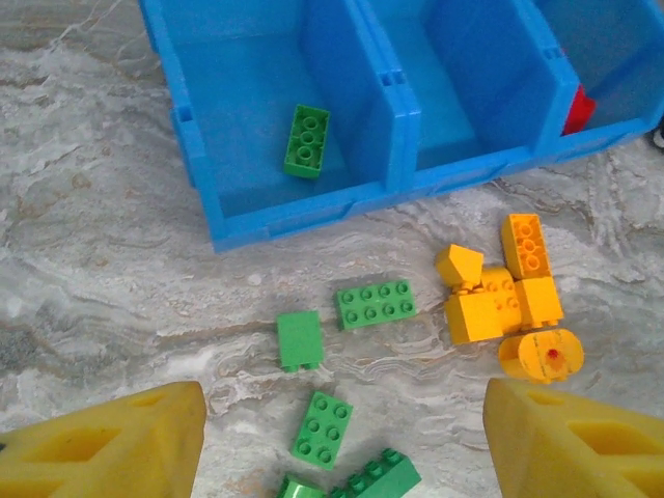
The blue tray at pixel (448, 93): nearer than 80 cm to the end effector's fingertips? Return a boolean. true
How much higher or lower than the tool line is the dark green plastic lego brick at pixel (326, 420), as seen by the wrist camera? Approximately 17.3 cm down.
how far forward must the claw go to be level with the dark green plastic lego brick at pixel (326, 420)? Roughly 14.9 cm.
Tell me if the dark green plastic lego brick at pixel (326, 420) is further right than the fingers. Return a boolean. false
